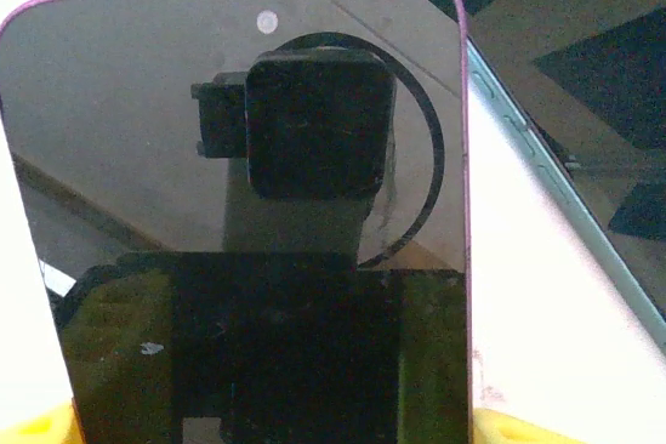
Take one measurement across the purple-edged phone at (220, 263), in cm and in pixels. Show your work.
Physical size ≈ 6.7 cm
Edge pixels: (49, 266), (467, 261)
Size in the image = √((467 − 49)² + (266 − 261)²) = 418 px
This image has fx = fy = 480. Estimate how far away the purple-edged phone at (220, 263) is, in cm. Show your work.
Distance from the camera = focal length × physical size ÷ size in the image = 480 × 6.7 ÷ 418 = 7.7 cm
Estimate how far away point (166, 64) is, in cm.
6.8
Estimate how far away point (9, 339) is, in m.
0.119
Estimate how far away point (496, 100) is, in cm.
10.6
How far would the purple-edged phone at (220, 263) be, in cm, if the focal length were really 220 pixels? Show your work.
Distance from the camera = focal length × physical size ÷ size in the image = 220 × 6.7 ÷ 418 = 3.5 cm
